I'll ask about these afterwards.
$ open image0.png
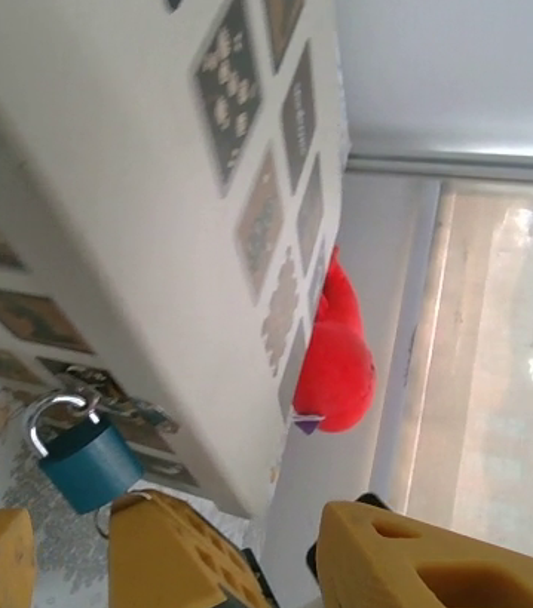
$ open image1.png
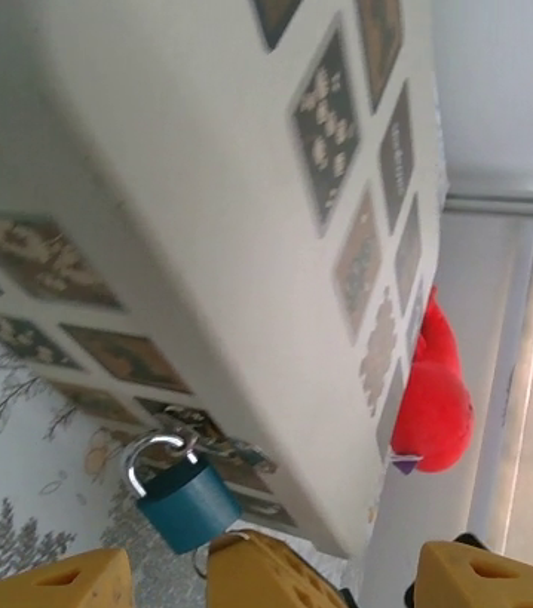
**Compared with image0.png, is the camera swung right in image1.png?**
no

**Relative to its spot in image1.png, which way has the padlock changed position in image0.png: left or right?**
left

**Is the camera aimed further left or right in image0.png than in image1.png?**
right

